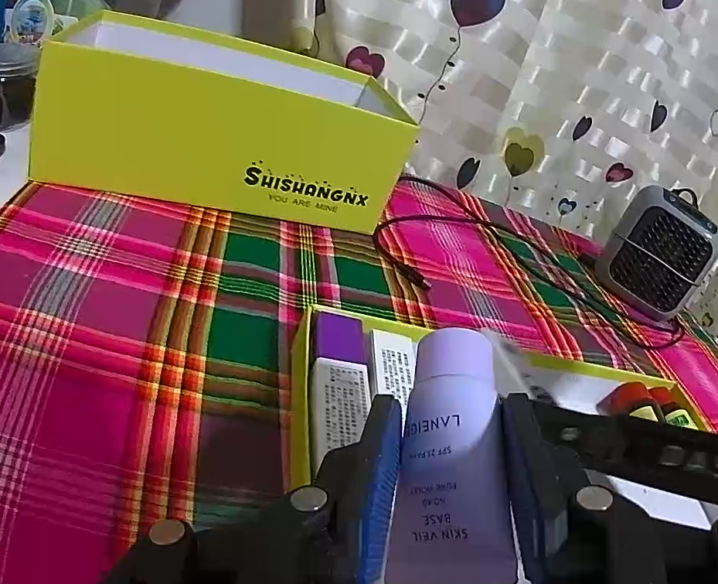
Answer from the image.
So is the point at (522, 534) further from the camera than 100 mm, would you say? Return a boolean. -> false
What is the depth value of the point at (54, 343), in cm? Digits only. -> 19.0
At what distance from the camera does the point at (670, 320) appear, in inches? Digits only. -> 19.3
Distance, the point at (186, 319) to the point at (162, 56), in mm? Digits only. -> 269
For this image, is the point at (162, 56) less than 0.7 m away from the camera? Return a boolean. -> true
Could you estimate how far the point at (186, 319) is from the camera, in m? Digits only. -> 0.236
